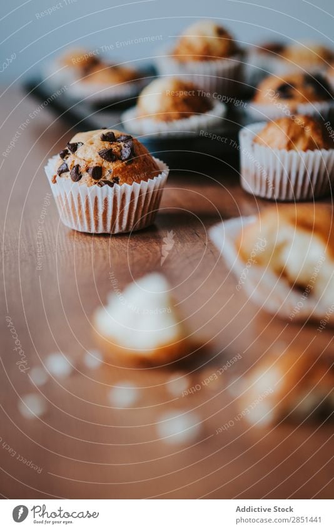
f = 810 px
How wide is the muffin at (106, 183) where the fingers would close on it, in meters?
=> About 0.07 m.
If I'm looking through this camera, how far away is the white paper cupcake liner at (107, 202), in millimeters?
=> Its depth is about 456 mm.
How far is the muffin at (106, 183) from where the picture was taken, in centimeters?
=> The muffin at (106, 183) sits about 45 cm away.
